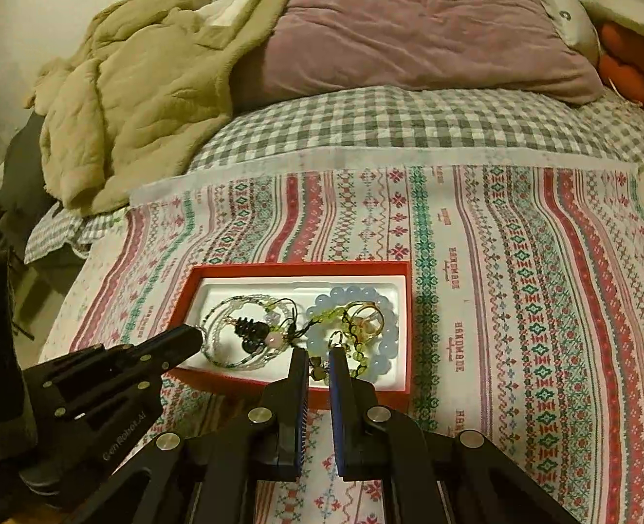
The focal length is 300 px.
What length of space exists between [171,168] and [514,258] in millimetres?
481

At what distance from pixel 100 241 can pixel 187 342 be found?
20.10 inches

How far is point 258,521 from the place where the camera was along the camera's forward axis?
14.8 centimetres

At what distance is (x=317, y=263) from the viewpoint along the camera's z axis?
21.6 cm

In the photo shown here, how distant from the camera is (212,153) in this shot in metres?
0.438

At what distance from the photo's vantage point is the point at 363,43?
46.0 centimetres

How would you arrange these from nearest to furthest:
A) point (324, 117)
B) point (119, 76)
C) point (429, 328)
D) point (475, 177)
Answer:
point (429, 328)
point (475, 177)
point (324, 117)
point (119, 76)

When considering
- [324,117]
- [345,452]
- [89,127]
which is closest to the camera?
[345,452]

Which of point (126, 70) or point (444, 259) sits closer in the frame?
point (444, 259)

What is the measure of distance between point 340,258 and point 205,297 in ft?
0.418

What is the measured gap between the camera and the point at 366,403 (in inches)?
3.38

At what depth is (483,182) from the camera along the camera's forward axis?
0.291 metres

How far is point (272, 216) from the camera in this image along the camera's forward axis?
36.6 cm

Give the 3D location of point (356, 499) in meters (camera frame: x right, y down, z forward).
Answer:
(0.023, 0.154, 0.150)

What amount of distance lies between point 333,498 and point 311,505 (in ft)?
0.053

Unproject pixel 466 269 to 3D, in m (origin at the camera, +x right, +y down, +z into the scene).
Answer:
(0.125, 0.005, 0.239)

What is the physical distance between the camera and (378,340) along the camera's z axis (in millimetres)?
184

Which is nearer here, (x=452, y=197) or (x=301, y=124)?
(x=452, y=197)

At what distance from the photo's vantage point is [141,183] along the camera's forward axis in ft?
1.398

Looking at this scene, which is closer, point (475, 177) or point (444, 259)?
point (444, 259)

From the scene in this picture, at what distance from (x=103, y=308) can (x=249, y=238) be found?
0.251m

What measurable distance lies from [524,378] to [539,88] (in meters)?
0.560

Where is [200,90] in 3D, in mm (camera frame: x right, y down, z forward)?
(-235, -338, 485)
